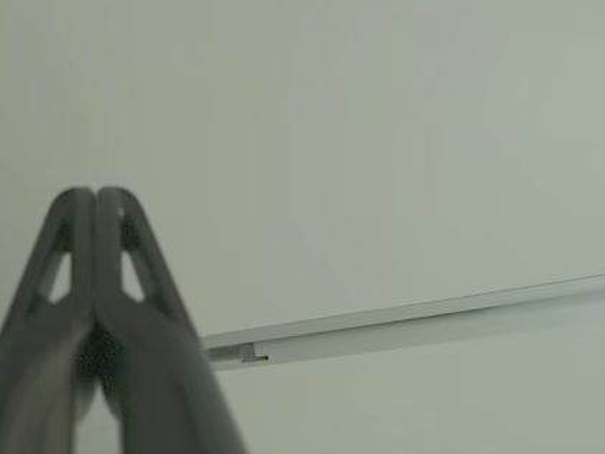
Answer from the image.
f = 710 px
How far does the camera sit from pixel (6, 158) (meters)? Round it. 0.69 m.
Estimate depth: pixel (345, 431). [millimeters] 1067 mm.
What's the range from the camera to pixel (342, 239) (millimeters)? 838 mm.
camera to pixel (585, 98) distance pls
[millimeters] 768 mm.
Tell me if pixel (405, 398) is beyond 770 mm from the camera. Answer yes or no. Yes.
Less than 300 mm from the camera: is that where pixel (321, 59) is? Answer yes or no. No.
